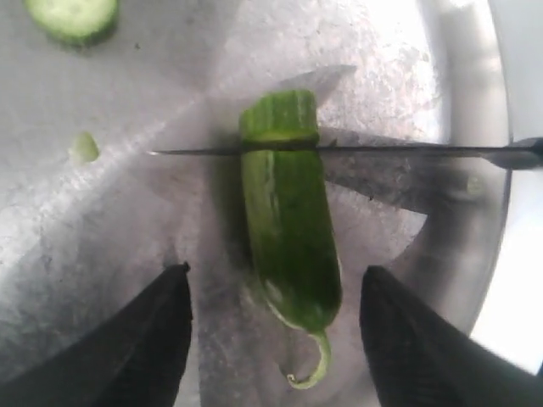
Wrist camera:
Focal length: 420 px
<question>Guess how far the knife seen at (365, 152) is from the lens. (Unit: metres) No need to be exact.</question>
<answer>about 0.15 metres</answer>
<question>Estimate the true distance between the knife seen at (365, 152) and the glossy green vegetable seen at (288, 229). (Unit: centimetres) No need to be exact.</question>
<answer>about 5 centimetres</answer>
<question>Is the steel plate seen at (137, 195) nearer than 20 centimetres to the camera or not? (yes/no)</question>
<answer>yes</answer>
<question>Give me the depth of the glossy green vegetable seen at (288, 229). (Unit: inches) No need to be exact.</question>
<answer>about 4 inches</answer>
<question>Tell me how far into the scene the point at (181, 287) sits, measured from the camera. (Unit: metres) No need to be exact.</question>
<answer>about 0.11 metres</answer>
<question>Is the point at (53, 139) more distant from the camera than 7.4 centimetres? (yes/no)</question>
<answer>yes</answer>
